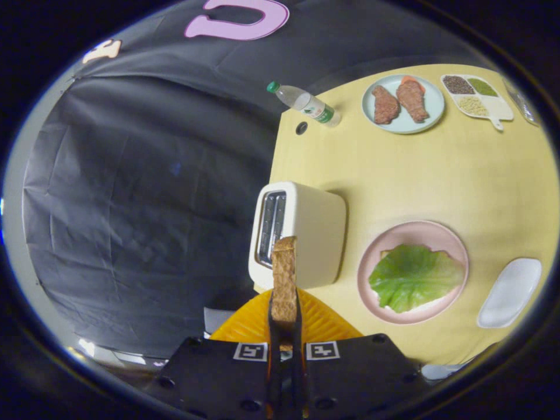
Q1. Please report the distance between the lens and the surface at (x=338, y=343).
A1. Close to 2.4 in.

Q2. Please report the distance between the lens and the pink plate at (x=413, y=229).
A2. Close to 10.7 in.

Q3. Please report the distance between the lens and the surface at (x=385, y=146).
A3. Close to 13.6 in.

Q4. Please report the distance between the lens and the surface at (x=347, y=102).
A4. Close to 17.4 in.

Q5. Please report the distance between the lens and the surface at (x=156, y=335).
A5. Close to 29.9 in.

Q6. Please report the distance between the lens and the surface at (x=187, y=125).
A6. Close to 25.7 in.

